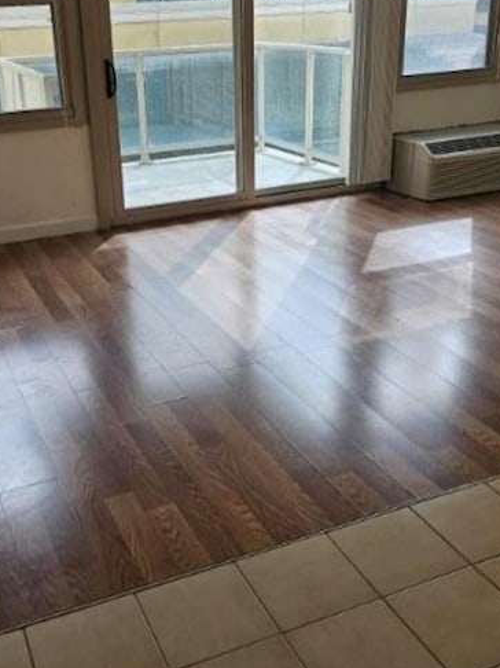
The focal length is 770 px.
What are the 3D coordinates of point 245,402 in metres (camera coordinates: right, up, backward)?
(-0.02, -0.26, -3.02)

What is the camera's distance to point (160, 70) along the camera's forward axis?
16.3 ft

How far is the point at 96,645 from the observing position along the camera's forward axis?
1942 mm

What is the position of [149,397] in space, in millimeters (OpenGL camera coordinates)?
(-401, -250, -3055)

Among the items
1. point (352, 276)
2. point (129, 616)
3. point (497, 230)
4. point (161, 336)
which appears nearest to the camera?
point (129, 616)

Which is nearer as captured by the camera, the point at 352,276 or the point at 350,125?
the point at 352,276

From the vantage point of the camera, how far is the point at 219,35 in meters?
4.99

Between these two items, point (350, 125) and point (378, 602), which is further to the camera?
point (350, 125)

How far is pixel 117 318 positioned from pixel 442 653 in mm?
2272

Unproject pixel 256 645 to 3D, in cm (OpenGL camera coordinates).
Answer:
(1, -76, -195)

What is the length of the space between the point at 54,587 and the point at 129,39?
3706 millimetres

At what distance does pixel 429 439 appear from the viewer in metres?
2.79

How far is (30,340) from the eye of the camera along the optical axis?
353 cm

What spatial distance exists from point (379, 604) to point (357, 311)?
6.27 ft

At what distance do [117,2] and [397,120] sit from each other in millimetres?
2290

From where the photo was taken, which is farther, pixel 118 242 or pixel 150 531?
pixel 118 242

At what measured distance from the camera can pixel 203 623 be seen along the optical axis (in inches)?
79.2

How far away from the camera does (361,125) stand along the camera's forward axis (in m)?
5.51

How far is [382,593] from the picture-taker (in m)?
2.11

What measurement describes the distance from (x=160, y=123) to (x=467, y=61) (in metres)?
2.53

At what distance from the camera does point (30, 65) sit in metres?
4.54

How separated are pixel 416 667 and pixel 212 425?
1.20m

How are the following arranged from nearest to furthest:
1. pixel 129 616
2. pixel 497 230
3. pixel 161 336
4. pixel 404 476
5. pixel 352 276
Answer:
pixel 129 616
pixel 404 476
pixel 161 336
pixel 352 276
pixel 497 230
